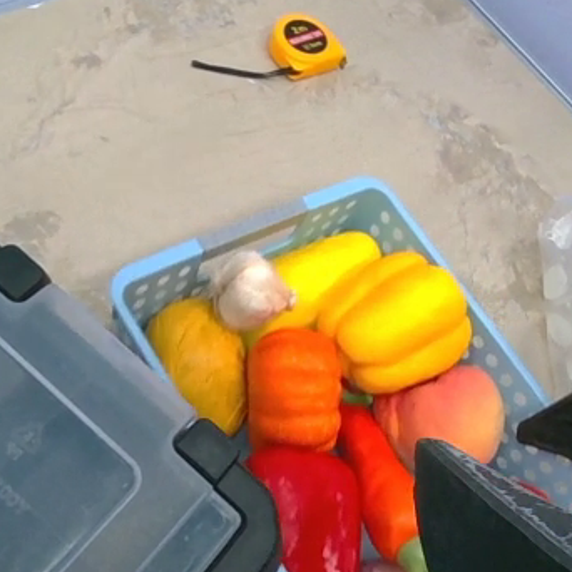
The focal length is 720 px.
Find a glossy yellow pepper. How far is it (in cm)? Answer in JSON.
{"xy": [395, 320], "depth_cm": 42.4}
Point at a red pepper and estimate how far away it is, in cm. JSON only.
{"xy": [311, 484], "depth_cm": 40.0}
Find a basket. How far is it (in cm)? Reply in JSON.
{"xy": [357, 204], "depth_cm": 48.8}
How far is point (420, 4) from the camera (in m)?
0.721
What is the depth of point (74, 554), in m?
0.221
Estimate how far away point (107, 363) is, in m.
0.249
